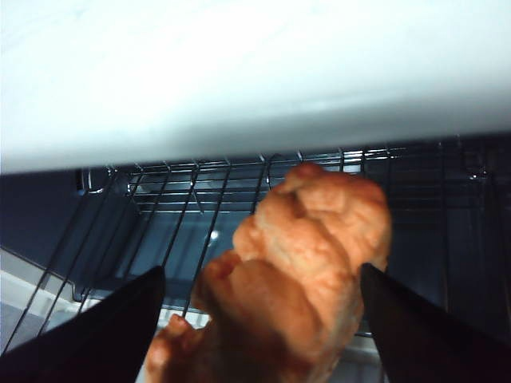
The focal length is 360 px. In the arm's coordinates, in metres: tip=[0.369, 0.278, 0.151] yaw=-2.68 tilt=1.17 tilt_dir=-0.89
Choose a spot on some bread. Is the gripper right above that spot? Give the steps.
Bread: pixel (311, 255)
Going straight down, the gripper lands at: (264, 276)
Error right in the picture ≈ 0.020 m
Error up in the picture ≈ -0.002 m
Picture right, in the arm's axes = (cos(yaw), sin(yaw)) = (cos(-2.68), sin(-2.68)) = (-0.895, -0.445)
Picture up, in the arm's axes = (-sin(yaw), cos(yaw)) = (0.445, -0.895)
Move = error right × picture right + error up × picture up = 0.020 × (-0.895, -0.445) + (-0.002) × (0.445, -0.895) = (-0.019, -0.007) m
Target = tip + move = (0.369, 0.278) + (-0.019, -0.007) = (0.350, 0.271) m
Distance to move = √((-0.019)² + (-0.007)²) = 0.02025 m
Lined up (within 0.02 m)? 0.02025 ≥ 0.02, so no
